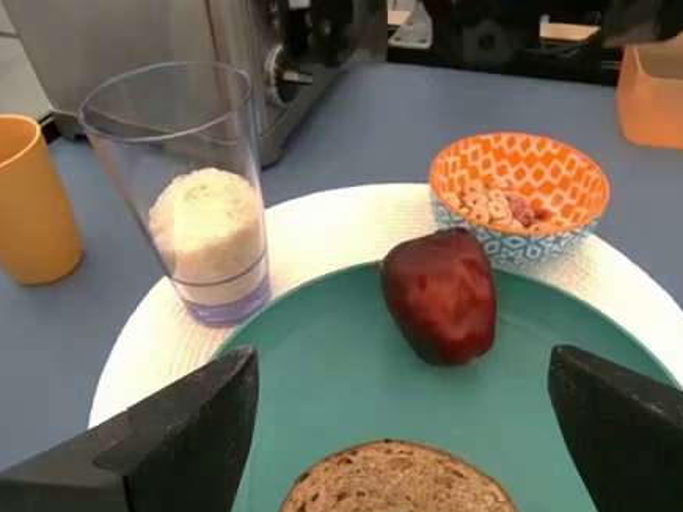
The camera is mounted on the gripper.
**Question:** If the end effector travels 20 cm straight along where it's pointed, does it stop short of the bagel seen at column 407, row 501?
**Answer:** no

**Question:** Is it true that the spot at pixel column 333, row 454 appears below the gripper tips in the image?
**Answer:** Yes.

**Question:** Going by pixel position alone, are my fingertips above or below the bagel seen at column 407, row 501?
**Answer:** The fingertips appear above the bagel seen at column 407, row 501 in the photo.

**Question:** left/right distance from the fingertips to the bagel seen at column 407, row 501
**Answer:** It comes to 1.3 cm right.

